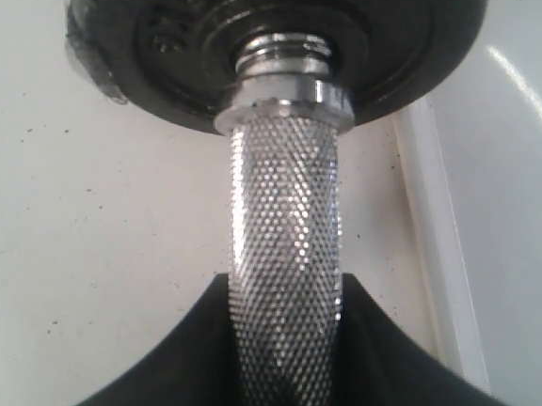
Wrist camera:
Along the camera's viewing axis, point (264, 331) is 8.7 centimeters out.
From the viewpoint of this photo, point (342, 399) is 9.1 centimeters away.
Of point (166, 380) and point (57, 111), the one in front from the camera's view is point (166, 380).
